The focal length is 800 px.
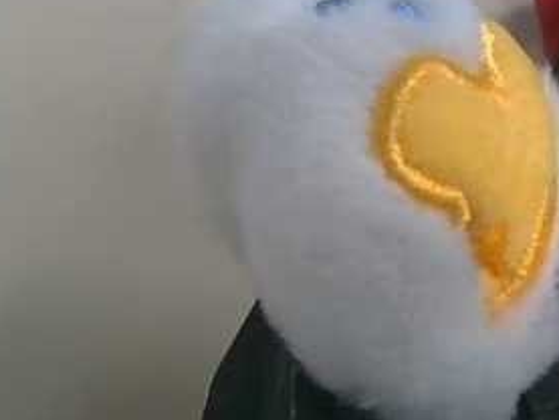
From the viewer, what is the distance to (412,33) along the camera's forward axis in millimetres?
67

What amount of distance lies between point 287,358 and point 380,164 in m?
0.019

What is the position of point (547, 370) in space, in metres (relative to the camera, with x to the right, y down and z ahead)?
(0.023, 0.014, 0.067)

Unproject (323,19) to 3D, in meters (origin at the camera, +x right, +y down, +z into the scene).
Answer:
(0.004, -0.016, 0.067)

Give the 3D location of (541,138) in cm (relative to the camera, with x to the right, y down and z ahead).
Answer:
(2.3, -0.6, 6.8)

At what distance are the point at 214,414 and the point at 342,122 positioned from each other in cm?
2.6

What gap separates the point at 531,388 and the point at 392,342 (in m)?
0.013

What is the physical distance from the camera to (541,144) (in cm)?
6.7

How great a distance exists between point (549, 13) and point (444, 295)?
13.3 cm

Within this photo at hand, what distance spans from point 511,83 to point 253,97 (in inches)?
0.90

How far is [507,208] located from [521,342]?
0.011m

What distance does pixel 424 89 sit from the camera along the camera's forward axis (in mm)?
63

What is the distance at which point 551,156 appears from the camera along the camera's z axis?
0.068 meters

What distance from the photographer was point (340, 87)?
0.206ft

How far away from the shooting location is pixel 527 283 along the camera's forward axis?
6.4 centimetres

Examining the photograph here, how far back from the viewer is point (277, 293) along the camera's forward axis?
0.064 m

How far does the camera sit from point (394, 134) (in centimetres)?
6.1

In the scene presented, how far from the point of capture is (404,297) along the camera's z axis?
0.196ft
